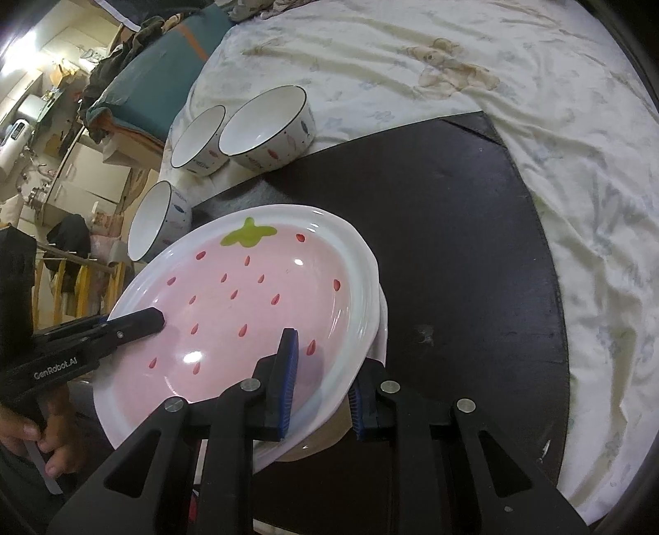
Query: Distance of pixel (217, 120) from the lens?
Result: The camera sees pixel (217, 120) at a depth of 0.305 meters.
Query: Distance of pixel (420, 367) from the lens?
Result: The camera sees pixel (420, 367) at a depth of 0.157 meters.
Query: Distance of pixel (158, 258) from the lens?
Result: The camera sees pixel (158, 258) at a depth of 0.188 meters.
Query: Distance of pixel (378, 63) from the lens?
Result: The camera sees pixel (378, 63) at a depth of 0.243 meters.
Query: Distance of pixel (238, 238) from the lens?
Result: The camera sees pixel (238, 238) at a depth of 0.185 meters.
Query: Distance of pixel (474, 331) from the lens?
Result: The camera sees pixel (474, 331) at a depth of 0.146 meters.
Query: What depth would a depth sensor at the camera report for pixel (525, 188)?
Result: The camera sees pixel (525, 188) at a depth of 0.146 meters.
